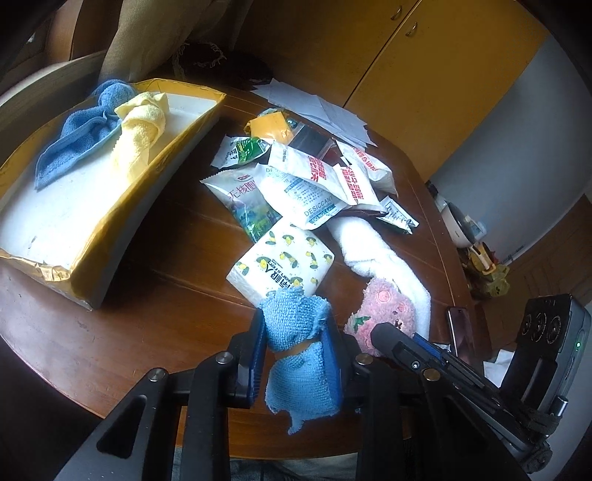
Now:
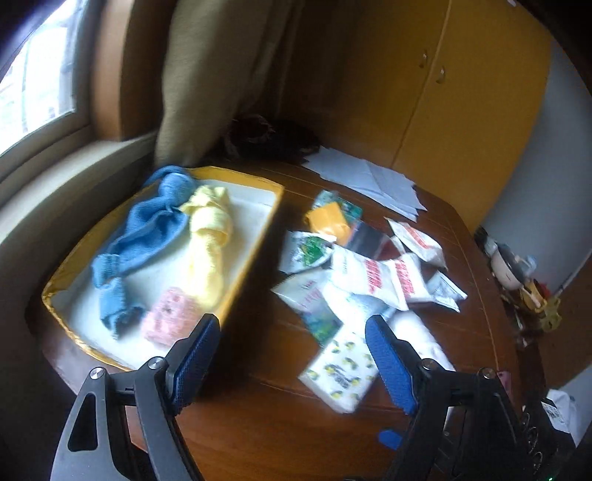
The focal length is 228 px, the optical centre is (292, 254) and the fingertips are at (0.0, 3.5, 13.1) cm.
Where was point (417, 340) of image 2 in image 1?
[370, 244]
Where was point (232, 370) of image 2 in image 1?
[146, 271]
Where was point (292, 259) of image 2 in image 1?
[228, 157]
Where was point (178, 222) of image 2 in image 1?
[112, 129]
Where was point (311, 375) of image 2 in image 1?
[239, 268]
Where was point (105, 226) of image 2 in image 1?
[39, 137]
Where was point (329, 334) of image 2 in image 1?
[264, 229]
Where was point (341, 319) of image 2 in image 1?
[278, 211]
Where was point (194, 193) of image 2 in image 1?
[132, 98]
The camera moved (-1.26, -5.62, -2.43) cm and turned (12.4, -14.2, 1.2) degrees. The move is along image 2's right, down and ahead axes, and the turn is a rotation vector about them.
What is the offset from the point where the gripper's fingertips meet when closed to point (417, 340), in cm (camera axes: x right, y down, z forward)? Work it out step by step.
Same point in image 1: (370, 244)
Lens distortion: too large to triangulate
Depth ≈ 19.2 cm
Right of the camera ≈ 12.6 cm
Down from the camera ≈ 8.7 cm
From the fingertips = (right, down, depth) - fingertips = (12.6, 8.7, 19.2) - (0.0, 3.5, 13.1) = (12.6, 5.2, 6.1) cm
Between the fingers? no
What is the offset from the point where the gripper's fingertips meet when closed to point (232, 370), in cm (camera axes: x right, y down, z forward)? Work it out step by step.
Same point in image 1: (146, 271)
Lens distortion: too large to triangulate
Depth ≈ 17.3 cm
Right of the camera ≈ -5.1 cm
Down from the camera ≈ 9.9 cm
From the fingertips = (right, down, depth) - fingertips = (-5.1, 9.9, 17.3) - (0.0, 3.5, 13.1) = (-5.1, 6.4, 4.2) cm
Between the fingers? no
